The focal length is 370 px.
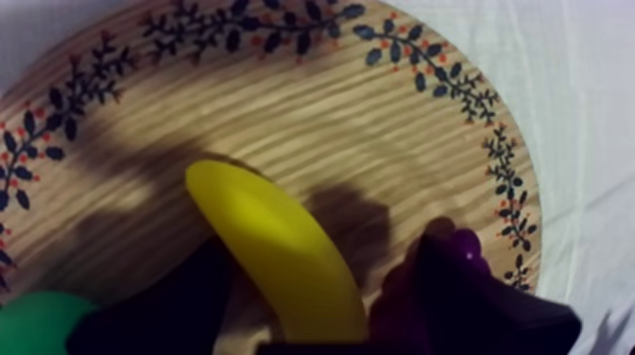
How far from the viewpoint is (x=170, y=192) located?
0.106 metres

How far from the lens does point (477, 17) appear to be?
133mm

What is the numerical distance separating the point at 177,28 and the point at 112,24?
0.021m

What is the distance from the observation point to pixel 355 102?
0.116m

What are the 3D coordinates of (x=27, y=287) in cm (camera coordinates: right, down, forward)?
(-10.0, 3.7, 9.3)

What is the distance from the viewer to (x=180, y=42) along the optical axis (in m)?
0.098

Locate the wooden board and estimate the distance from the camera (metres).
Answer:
[312, 103], 0.112 metres

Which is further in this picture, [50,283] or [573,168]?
[573,168]

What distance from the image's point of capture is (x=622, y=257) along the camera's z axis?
0.719ft

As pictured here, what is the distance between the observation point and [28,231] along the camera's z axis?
92 millimetres

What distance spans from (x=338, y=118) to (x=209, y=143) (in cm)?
4.1

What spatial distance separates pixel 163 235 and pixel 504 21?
163 mm

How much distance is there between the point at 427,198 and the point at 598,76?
15.7 centimetres

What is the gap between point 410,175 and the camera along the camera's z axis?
0.413 feet

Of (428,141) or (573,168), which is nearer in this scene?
(428,141)

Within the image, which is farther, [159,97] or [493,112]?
[493,112]

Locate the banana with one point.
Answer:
(274, 246)

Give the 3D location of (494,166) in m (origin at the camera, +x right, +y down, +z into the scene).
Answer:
(0.073, -0.006, 0.138)

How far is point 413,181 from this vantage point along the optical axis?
0.126 m
